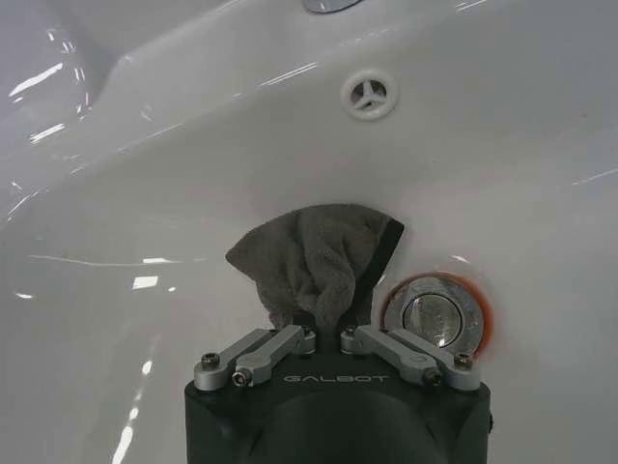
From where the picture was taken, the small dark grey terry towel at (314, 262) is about 19.0 cm away.
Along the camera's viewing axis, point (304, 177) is 24.4 cm out.
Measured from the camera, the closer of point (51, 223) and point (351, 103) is point (351, 103).
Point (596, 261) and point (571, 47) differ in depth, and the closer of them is point (571, 47).
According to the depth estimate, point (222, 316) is 28.3 cm from the camera.
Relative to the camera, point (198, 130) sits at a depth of 23.4 cm.
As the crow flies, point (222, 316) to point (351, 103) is 17.6 cm.
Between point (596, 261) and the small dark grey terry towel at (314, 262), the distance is 16.1 cm.
